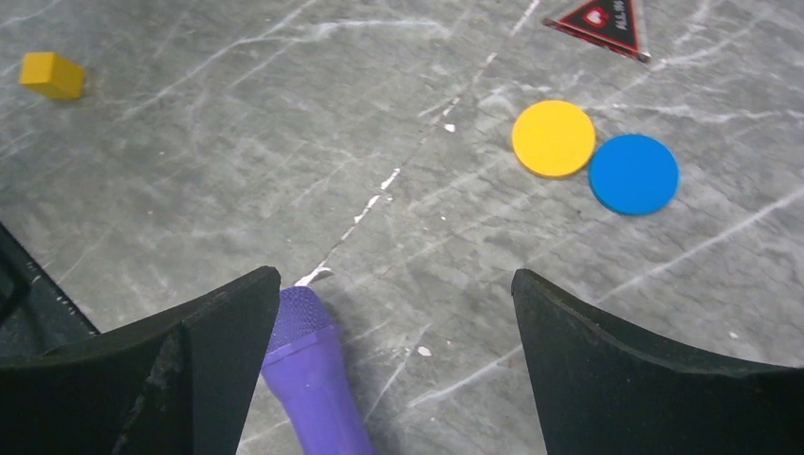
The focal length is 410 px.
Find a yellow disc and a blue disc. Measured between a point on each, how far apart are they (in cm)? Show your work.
Yellow disc: at (554, 130), depth ~ 25.6 cm
Blue disc: at (631, 166), depth ~ 24.5 cm
Gap across the image ~ 4.9 cm
Depth gap = 25.6 - 24.5 = 1.1 cm
Straight-line distance = sqrt(gap across the image**2 + depth gap**2) = sqrt(4.9**2 + 1.1**2) = 5.0 cm
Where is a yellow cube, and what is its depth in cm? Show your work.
Pixel: (51, 75)
Edges: (47, 96), (57, 54)
Size in pixels = sqrt((57 - 47)**2 + (96 - 54)**2) = 43 px
Actual size ~ 3.3 cm
Depth = focal length * actual size / size in pixels = 410 * 3.3 / 43 = 31.5 cm
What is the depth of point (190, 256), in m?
0.279
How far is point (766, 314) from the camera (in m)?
0.225
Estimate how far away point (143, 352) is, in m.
0.075
